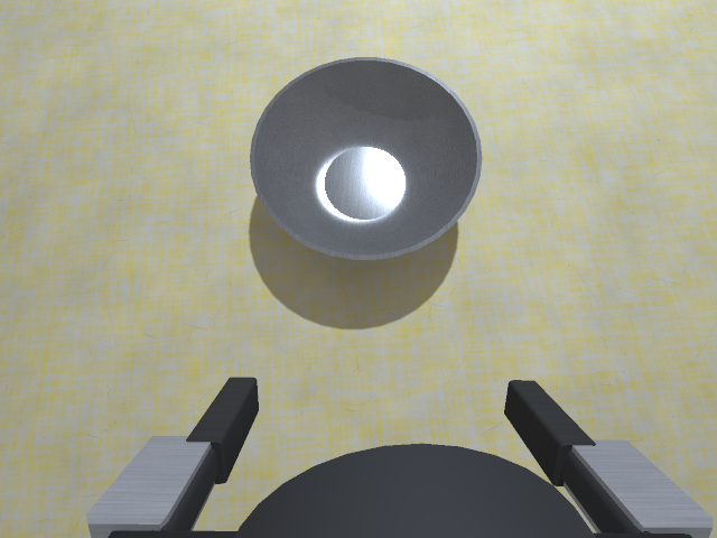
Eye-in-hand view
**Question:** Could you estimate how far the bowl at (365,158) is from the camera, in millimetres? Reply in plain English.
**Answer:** The bowl at (365,158) appears at a camera distance of 242 mm.

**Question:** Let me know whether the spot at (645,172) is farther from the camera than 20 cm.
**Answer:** Yes.

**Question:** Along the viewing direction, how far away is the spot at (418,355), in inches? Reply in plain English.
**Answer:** The z-distance from the camera to the spot at (418,355) is 8.2 in.

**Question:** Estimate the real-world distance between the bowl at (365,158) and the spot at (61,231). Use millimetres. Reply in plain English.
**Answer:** The distance of the bowl at (365,158) from the spot at (61,231) is about 245 mm.

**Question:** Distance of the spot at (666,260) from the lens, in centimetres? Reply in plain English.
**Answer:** The depth of the spot at (666,260) is 22.2 cm.

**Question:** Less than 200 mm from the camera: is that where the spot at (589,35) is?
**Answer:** No.

